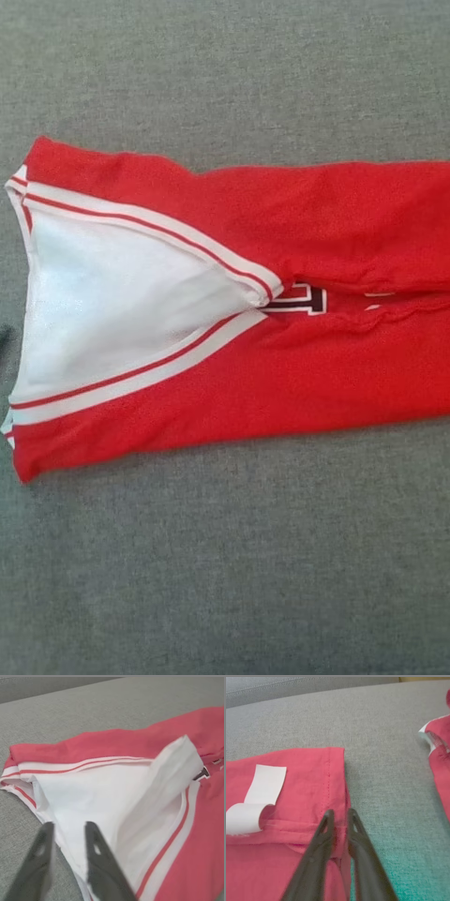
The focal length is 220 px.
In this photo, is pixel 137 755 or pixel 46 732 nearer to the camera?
pixel 137 755

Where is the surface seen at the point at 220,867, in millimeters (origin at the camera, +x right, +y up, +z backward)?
(77, -57, -166)

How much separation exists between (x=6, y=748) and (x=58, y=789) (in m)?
0.10

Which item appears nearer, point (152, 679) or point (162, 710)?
point (162, 710)

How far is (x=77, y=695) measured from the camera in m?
0.34

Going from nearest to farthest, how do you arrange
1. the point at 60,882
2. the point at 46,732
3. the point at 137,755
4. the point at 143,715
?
the point at 60,882
the point at 137,755
the point at 46,732
the point at 143,715

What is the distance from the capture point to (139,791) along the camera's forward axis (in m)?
0.16

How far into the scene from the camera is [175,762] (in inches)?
7.20

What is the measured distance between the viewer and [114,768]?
7.61 inches

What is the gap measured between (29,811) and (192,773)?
0.14 metres

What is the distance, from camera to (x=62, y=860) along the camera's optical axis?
144mm

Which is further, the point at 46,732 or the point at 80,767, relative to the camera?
the point at 46,732

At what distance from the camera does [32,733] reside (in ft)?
0.79

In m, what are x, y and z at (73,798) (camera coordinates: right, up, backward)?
(-0.029, -0.007, -0.162)

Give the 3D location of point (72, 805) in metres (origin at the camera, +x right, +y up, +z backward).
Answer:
(-0.029, -0.012, -0.159)

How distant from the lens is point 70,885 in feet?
0.45

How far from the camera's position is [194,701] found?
0.39 metres

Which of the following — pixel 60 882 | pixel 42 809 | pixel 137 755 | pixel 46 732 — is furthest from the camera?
pixel 46 732

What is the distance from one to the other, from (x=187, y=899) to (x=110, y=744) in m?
0.14

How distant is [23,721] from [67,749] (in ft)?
0.34

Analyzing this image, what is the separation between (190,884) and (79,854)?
0.241 ft

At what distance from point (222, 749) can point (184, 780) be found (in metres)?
0.10

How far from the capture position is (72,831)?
147mm
